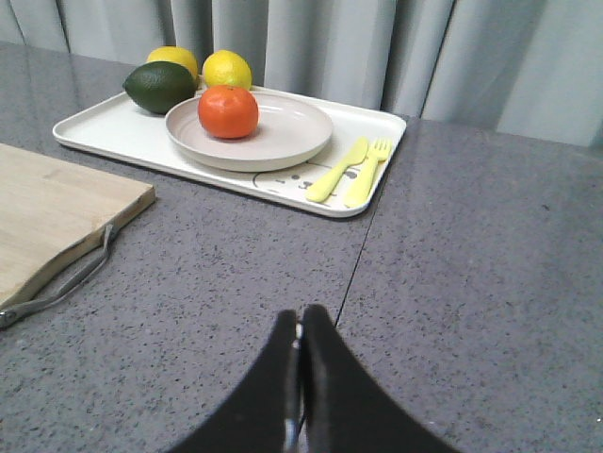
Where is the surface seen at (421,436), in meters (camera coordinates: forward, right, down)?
(0.063, 0.017, 0.030)

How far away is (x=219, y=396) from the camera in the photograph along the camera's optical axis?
283mm

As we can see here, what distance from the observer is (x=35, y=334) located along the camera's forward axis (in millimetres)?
313

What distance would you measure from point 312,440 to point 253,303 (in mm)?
285

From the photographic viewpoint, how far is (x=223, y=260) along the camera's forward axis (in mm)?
386

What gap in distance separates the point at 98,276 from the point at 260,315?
0.13 metres

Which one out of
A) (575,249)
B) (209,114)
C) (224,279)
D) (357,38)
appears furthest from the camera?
(357,38)

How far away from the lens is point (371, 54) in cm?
65.6

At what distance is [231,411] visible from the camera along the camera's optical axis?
0.07 meters

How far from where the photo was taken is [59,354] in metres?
0.30

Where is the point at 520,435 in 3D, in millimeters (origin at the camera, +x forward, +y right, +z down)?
(276, 131, 129)

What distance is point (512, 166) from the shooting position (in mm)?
571

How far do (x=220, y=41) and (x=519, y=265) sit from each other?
1.790ft

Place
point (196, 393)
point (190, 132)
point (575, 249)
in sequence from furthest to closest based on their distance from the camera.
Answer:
1. point (190, 132)
2. point (575, 249)
3. point (196, 393)

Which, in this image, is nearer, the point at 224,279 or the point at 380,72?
the point at 224,279

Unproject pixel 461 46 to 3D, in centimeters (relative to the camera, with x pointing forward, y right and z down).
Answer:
(62.0, 21.6, -22.3)

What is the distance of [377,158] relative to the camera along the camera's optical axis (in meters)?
0.54

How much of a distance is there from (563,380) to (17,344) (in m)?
0.36

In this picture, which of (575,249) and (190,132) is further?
(190,132)

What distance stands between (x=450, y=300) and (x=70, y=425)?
274mm

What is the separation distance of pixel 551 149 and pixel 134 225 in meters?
0.53

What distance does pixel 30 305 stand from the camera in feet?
1.06
